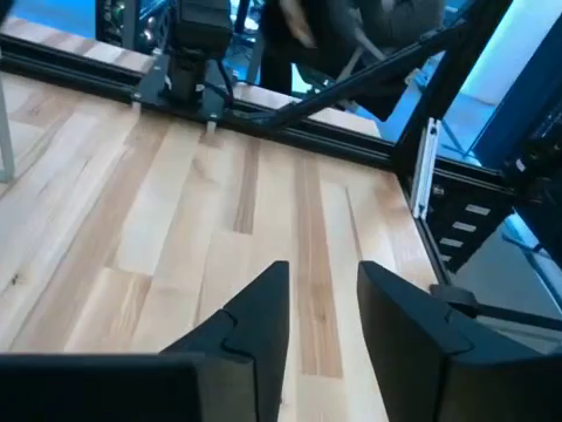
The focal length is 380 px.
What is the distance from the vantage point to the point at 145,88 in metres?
0.549

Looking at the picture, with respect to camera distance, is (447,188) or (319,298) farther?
(447,188)

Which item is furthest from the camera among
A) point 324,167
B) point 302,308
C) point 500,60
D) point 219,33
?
point 500,60

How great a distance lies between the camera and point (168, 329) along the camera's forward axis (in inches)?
12.28

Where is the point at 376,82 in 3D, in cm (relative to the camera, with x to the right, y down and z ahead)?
(13.4, -17.9, 52.8)

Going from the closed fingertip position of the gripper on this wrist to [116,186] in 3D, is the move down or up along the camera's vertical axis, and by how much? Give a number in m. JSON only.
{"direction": "up", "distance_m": 0.046}

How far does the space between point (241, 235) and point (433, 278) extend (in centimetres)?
23.9

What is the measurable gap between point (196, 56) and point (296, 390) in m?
0.434

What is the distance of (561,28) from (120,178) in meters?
2.972

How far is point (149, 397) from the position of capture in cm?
3.6

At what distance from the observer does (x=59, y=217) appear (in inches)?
14.45

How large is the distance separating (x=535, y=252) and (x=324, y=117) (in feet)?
7.191

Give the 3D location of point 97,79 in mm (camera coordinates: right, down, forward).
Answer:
(-263, -189, 551)

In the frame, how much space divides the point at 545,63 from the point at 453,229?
2463mm

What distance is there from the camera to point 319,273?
0.407 metres

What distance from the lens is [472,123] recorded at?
11.165 ft

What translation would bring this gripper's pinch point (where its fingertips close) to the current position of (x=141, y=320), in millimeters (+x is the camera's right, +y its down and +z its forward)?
(-128, 69, 203)

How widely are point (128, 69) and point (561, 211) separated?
251.5 centimetres

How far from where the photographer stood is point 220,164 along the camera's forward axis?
0.506 m

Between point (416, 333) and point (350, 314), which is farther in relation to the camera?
point (350, 314)

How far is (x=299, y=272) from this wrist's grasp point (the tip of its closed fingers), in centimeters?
29.5

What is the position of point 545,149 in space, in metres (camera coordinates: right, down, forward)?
(0.436, -0.101, 0.609)

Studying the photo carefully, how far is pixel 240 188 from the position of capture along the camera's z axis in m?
0.481

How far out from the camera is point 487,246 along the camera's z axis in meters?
2.159

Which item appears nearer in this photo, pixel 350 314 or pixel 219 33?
pixel 350 314

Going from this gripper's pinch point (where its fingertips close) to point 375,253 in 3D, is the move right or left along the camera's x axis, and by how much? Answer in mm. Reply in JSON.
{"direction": "right", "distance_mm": 102}

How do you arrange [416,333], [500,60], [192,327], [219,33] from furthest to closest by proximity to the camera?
[500,60], [219,33], [192,327], [416,333]
